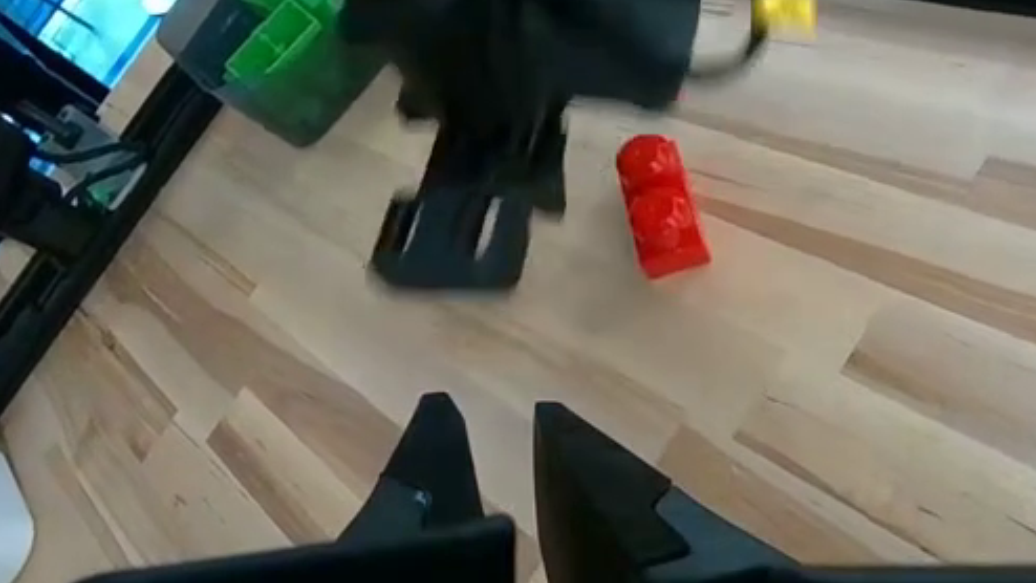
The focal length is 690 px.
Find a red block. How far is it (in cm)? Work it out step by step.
Position in the image: (659, 206)
Endpoints: (640, 134), (678, 271)
Size in pixels = √((678 - 640)² + (271 - 134)²) = 142 px
True size ≈ 6.7 cm
Depth = focal length · true size / size in pixels = 690 · 6.7 / 142 = 32.6 cm
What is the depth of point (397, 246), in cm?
24.7
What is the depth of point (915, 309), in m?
0.28
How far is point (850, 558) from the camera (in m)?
0.26
